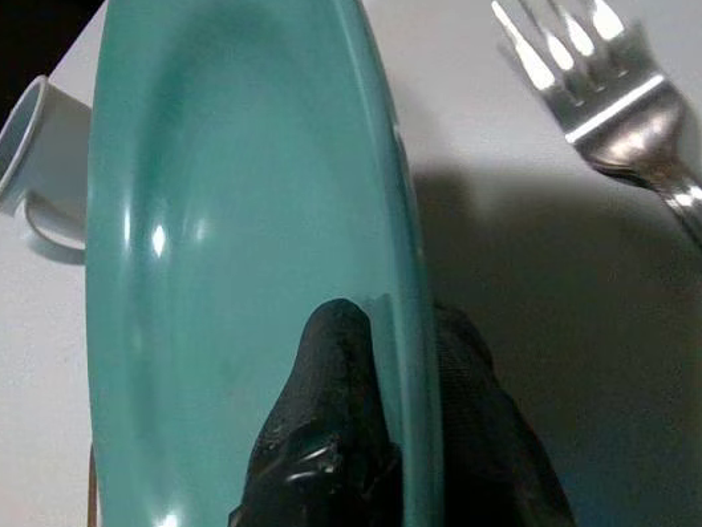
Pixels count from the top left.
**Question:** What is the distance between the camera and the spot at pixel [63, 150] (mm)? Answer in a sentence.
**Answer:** From where the picture was taken, the spot at pixel [63, 150] is about 277 millimetres away.

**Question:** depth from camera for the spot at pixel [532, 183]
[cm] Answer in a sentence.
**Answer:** From where the picture was taken, the spot at pixel [532, 183] is about 13.7 centimetres away.

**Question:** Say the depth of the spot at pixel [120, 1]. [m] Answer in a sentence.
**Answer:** The spot at pixel [120, 1] has a depth from the camera of 0.149 metres.

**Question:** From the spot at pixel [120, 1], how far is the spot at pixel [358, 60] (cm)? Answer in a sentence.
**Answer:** The straight-line distance between the spot at pixel [120, 1] and the spot at pixel [358, 60] is 11.7 centimetres.

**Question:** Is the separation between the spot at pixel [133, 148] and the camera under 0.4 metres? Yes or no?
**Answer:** yes

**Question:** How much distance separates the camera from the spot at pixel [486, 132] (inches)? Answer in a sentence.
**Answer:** Along the camera's viewing axis, the spot at pixel [486, 132] is 6.0 inches out.

